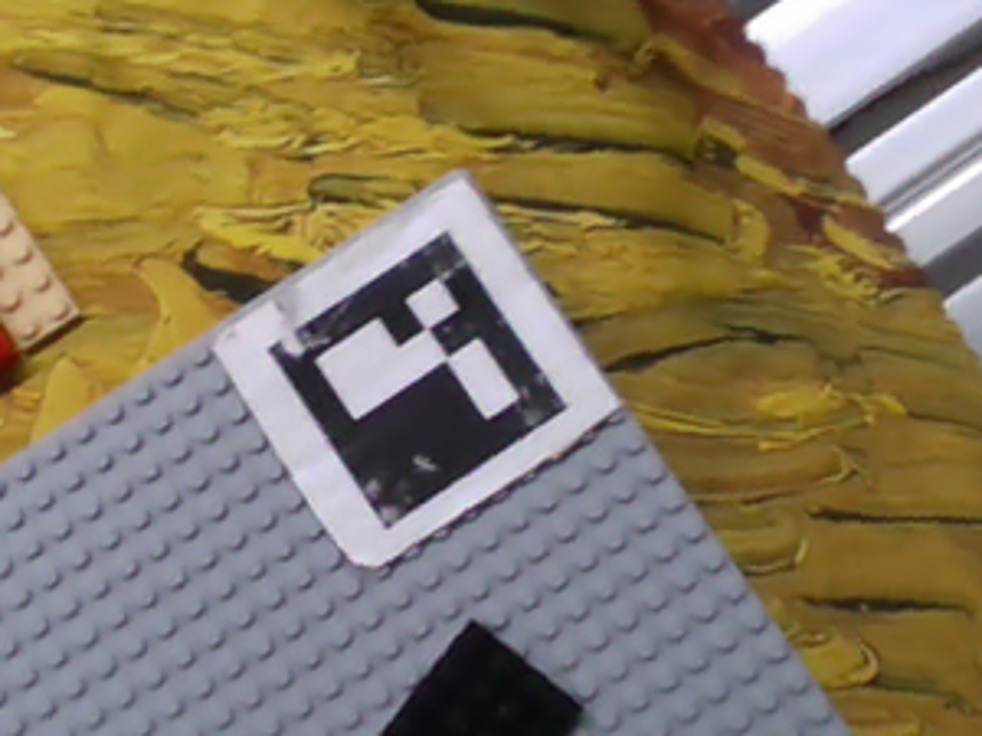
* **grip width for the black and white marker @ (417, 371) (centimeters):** 7.1
